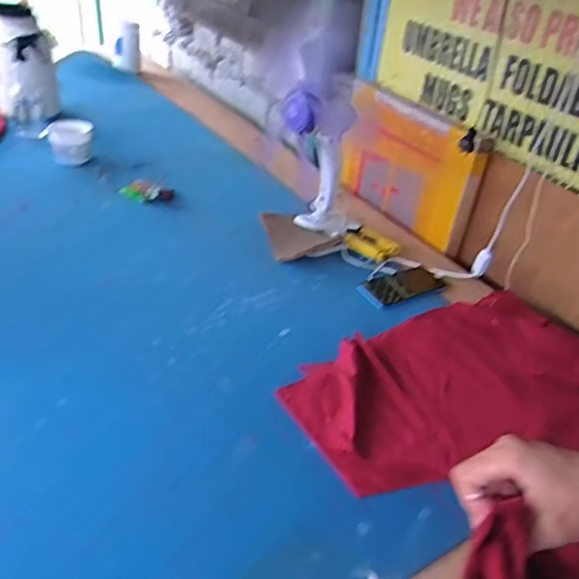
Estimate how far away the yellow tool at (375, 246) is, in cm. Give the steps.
Edges: (347, 229), (396, 255)
Physical span across the view ~ 11.1 cm
Span in the image = sqrt((396 - 347)**2 + (255 - 229)**2) = 55 px
Focal length ~ 600 px
Depth = focal length * physical span / span in the image = 600 * 11.1 / 55 = 121.1 cm
